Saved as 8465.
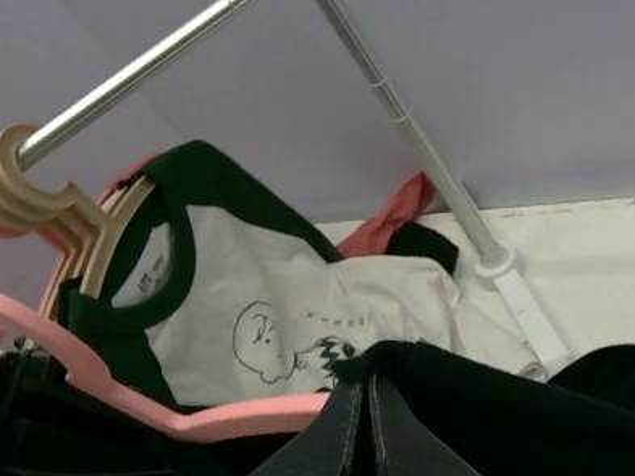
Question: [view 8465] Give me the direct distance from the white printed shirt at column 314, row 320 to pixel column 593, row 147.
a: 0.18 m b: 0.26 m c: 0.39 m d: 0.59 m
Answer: c

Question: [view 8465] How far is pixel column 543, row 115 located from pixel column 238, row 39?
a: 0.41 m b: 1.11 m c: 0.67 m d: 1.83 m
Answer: a

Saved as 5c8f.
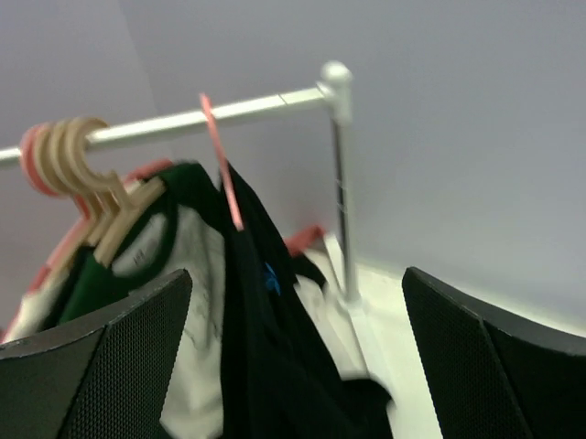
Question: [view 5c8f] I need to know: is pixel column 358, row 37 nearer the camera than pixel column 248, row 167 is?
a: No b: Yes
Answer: b

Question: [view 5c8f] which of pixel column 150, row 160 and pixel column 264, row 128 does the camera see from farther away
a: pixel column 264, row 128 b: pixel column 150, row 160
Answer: b

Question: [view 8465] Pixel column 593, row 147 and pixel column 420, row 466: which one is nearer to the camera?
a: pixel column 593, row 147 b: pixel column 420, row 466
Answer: b

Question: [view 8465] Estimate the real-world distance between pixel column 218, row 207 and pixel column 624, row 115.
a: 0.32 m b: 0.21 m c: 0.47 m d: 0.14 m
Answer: c

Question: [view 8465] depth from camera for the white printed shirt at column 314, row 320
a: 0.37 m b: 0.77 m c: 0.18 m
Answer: b

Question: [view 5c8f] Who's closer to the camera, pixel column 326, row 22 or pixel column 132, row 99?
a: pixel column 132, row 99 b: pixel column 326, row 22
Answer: b

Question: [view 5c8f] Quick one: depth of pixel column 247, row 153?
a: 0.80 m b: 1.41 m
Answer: a

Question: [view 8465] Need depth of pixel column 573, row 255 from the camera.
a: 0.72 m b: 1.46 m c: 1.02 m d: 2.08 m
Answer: a

